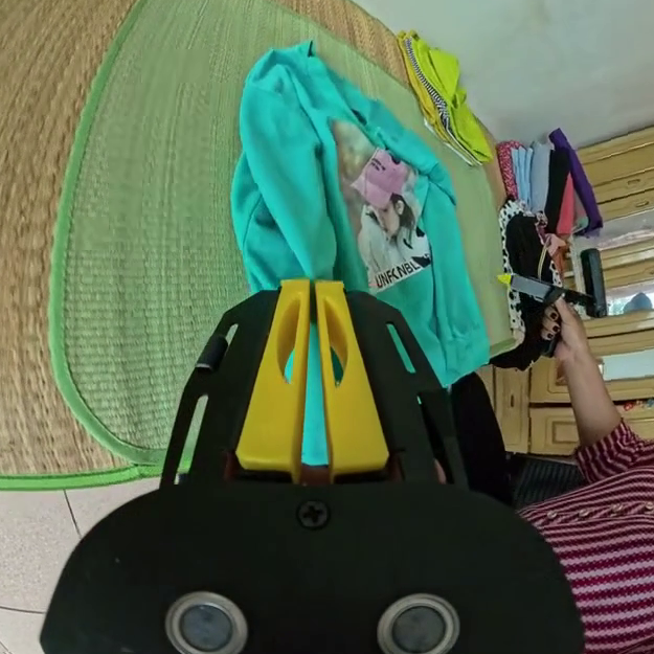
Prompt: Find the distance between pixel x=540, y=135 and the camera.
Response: around 40.2 in

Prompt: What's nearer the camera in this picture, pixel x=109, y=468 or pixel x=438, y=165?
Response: pixel x=109, y=468

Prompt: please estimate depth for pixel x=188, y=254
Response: around 9.7 in

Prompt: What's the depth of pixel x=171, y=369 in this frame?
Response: around 9.0 in

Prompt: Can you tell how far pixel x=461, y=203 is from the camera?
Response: around 26.3 in

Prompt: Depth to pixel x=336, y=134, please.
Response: around 13.9 in

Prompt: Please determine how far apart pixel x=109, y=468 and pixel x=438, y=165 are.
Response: around 26.5 in

